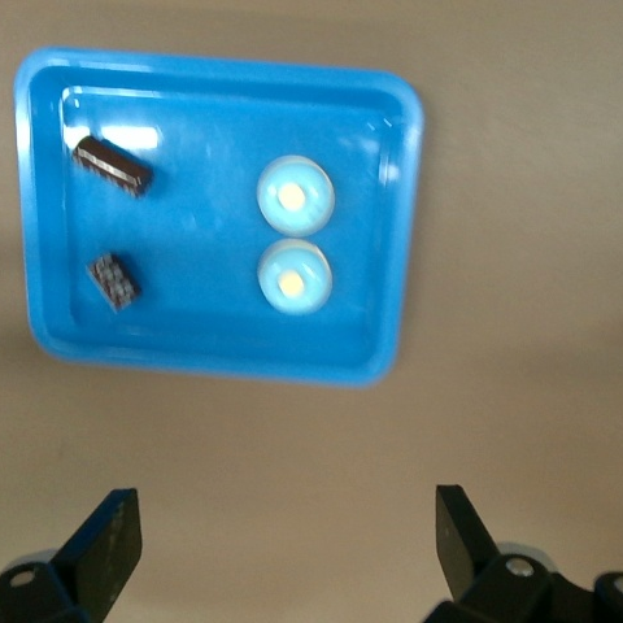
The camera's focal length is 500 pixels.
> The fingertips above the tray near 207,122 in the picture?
No
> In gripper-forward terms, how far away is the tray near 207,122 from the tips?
29.5 cm
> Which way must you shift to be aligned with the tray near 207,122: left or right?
Left
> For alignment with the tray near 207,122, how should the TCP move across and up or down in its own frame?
Left by 8.5 cm / up by 19.3 cm
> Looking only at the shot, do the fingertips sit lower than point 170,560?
No
